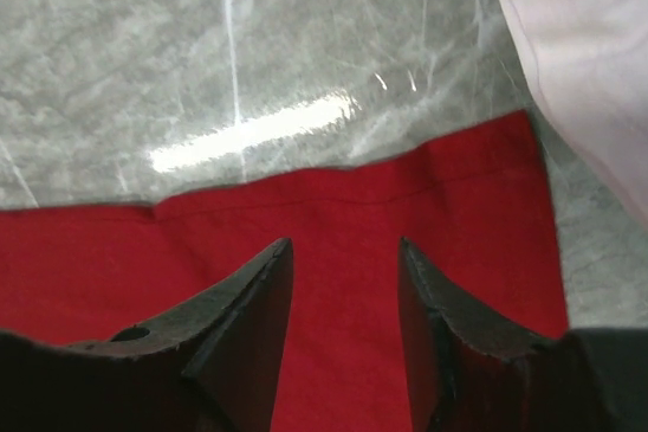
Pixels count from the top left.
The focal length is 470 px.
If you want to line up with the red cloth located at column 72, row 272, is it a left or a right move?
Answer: left
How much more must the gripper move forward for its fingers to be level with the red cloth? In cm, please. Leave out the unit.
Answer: 5.8
